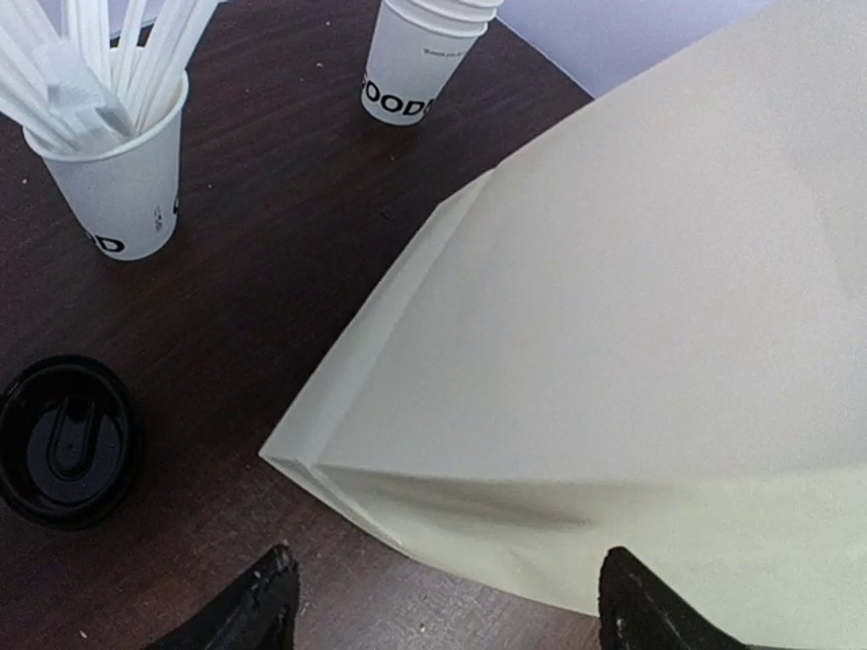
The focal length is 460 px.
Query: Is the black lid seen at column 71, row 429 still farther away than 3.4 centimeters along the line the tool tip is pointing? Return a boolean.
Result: True
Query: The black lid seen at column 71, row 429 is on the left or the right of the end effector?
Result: Left.
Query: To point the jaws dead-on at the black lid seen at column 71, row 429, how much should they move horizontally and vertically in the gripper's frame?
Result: 19.9 centimeters to the left; 3.1 centimeters down.
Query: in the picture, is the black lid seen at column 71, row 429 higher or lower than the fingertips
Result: Higher.
